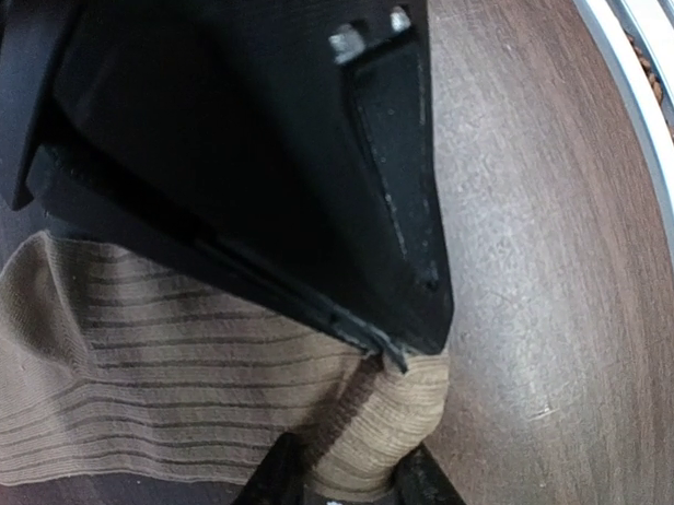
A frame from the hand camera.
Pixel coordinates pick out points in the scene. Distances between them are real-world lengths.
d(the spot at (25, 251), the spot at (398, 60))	6 inches
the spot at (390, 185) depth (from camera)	3 inches
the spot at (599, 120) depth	3 inches
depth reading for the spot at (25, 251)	4 inches
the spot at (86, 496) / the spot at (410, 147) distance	7 inches
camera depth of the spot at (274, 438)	4 inches
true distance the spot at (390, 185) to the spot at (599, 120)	3 inches
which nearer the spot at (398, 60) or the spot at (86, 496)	the spot at (398, 60)
